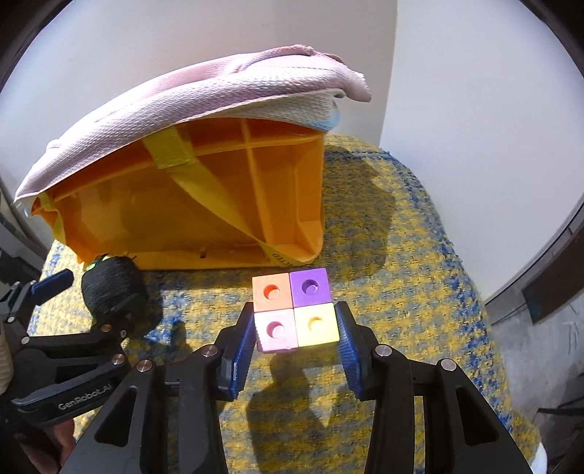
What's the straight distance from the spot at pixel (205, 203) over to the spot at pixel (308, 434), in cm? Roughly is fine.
16 centimeters
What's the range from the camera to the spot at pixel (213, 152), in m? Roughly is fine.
0.09 meters
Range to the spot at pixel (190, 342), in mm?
149 millimeters
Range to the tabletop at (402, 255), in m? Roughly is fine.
0.18 meters
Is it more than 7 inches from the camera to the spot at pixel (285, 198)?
Nope
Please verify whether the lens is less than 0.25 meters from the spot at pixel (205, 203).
Yep
